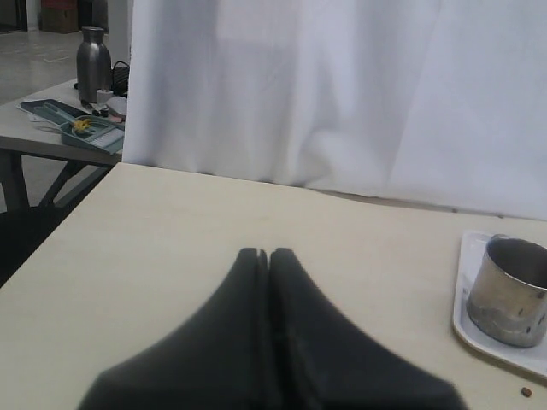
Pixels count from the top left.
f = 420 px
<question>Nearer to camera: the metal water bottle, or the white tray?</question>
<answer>The white tray</answer>
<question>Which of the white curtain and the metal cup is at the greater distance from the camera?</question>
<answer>The white curtain</answer>
